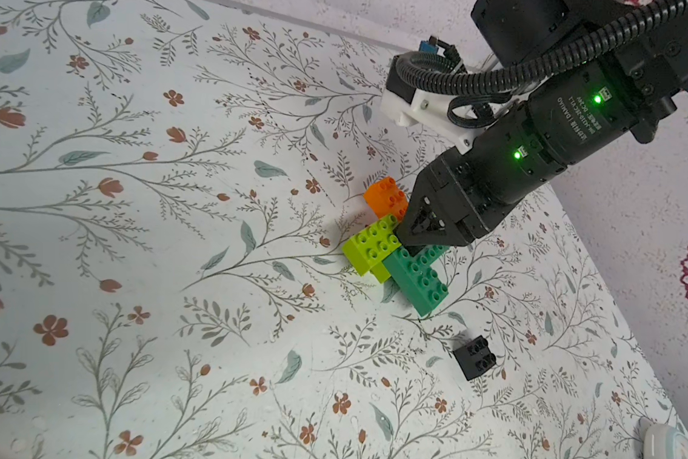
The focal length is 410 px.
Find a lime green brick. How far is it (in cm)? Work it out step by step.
Pixel: (376, 241)
Endpoints: (350, 262), (392, 231)
Apparent size = sqrt((392 - 350)^2 + (262 - 231)^2) = 52 px
True size: about 4.9 cm
Depth = focal length * true size / apparent size = 410 * 4.9 / 52 = 38.6 cm
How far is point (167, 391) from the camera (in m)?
0.265
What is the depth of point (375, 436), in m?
0.330
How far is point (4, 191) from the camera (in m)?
0.264
